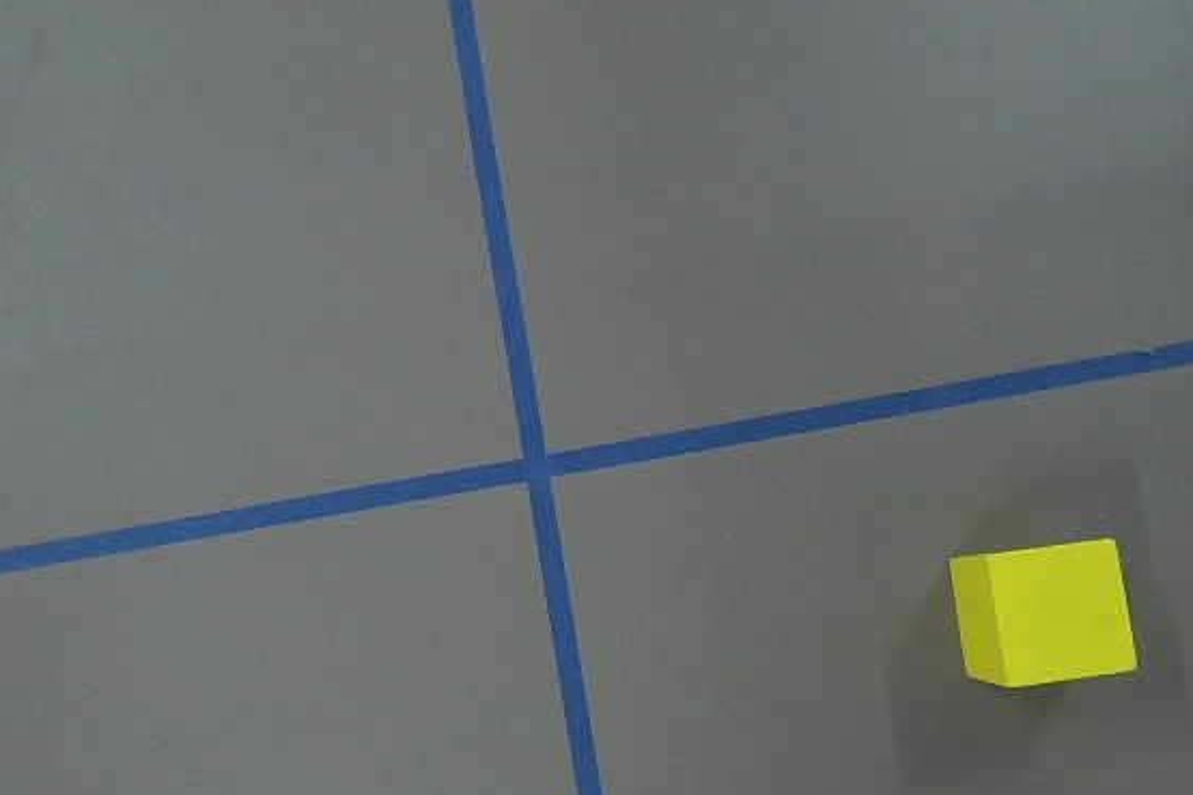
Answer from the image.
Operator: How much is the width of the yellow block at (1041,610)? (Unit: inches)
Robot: 2.5
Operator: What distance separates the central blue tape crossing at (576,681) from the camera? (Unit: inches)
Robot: 16.5
